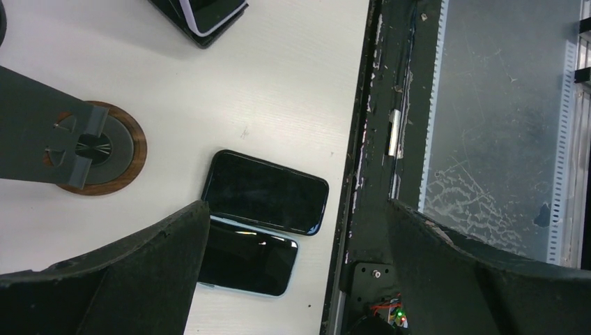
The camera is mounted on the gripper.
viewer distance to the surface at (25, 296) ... 0.05 metres
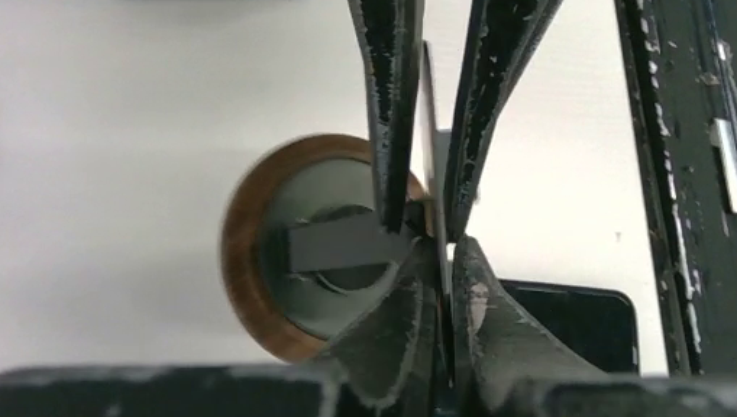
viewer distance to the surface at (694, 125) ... 0.41 metres
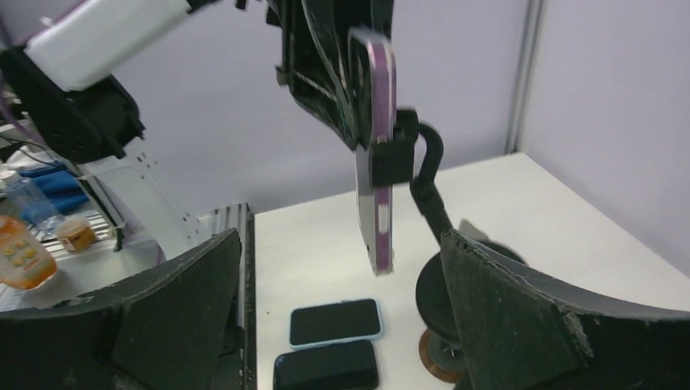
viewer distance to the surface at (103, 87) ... 0.40 metres
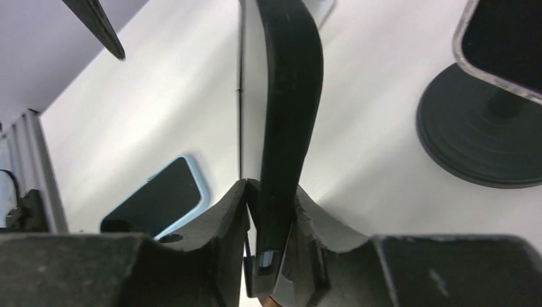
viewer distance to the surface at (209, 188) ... 0.31 metres
